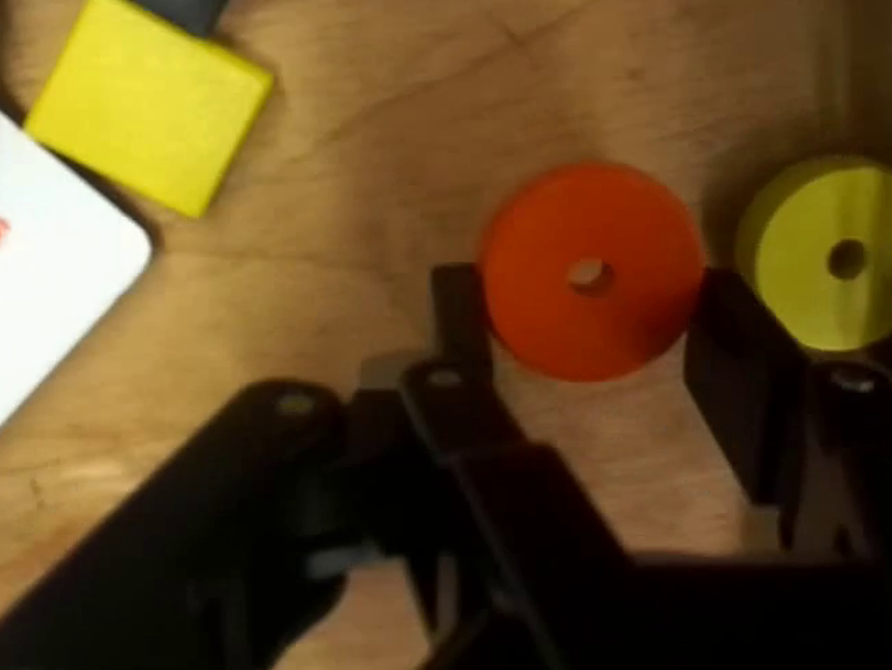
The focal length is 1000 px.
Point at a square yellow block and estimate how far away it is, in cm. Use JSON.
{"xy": [147, 109], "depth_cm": 16.2}
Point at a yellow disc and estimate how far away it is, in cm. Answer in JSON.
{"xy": [838, 221], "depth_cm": 18.0}
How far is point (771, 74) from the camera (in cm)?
18.2
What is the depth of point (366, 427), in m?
0.12
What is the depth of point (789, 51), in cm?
18.1
